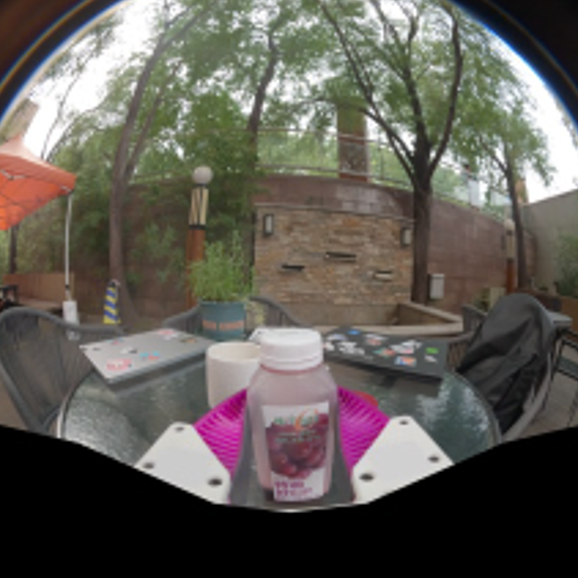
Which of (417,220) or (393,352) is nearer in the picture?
(393,352)

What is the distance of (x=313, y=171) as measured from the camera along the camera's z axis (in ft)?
11.40

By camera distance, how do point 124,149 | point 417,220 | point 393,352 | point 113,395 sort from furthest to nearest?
point 417,220 → point 124,149 → point 393,352 → point 113,395

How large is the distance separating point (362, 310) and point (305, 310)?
0.96 metres

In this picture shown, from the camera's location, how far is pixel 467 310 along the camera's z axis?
1616mm

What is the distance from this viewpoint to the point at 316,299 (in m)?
3.67

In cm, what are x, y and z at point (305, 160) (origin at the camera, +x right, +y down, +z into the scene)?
(25.5, -204.9, 341.2)

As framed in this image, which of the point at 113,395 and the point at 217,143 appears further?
the point at 217,143

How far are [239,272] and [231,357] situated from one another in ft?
1.16

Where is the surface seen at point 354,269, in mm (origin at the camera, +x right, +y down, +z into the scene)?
(1041, -308, 3696)

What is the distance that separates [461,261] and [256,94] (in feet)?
15.84

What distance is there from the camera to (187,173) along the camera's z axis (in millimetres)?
2759

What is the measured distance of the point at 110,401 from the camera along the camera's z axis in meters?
0.29

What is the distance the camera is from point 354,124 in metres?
3.40

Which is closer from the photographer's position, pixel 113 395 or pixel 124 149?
pixel 113 395

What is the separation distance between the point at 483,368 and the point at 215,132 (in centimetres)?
364.4

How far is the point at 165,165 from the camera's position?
2693 millimetres

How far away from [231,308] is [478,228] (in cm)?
558.7

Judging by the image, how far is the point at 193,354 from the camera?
1.687 feet

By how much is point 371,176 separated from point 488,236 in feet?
10.93

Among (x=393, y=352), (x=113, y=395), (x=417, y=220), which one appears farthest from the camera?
(x=417, y=220)

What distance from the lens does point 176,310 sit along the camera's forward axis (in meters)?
3.01

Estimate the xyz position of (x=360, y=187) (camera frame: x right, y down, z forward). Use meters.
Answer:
(1.176, -1.691, 3.608)
